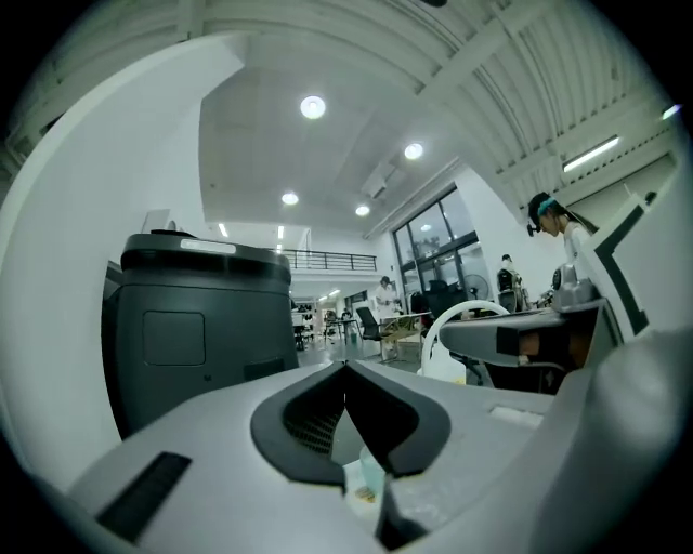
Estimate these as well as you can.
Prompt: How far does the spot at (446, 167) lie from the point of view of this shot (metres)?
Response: 3.598 metres

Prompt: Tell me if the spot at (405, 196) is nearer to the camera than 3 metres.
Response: no

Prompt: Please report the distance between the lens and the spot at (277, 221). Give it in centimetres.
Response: 554.1 centimetres

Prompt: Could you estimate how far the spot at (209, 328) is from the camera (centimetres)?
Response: 31.4 centimetres

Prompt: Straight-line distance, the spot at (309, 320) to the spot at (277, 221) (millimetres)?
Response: 3730 millimetres

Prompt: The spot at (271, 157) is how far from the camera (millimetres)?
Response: 3523 millimetres

